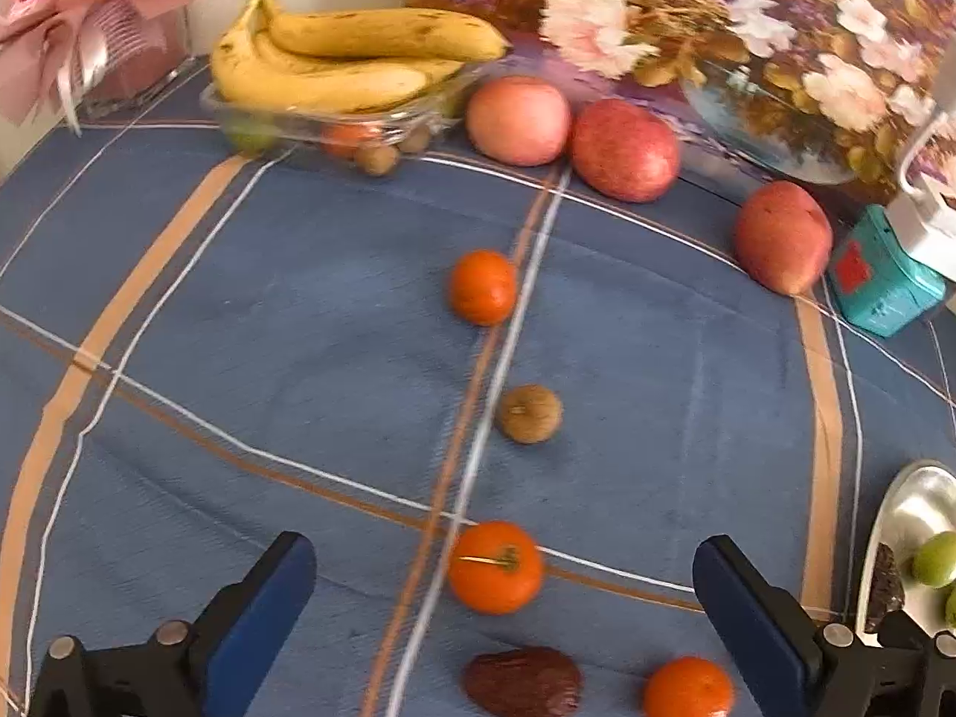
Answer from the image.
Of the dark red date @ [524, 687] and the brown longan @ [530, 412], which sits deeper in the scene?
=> The brown longan.
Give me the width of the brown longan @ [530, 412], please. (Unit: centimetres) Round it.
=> 3 cm.
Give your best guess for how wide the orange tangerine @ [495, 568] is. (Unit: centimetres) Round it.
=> 4 cm.
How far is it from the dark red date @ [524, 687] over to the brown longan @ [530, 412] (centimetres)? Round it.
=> 11 cm.
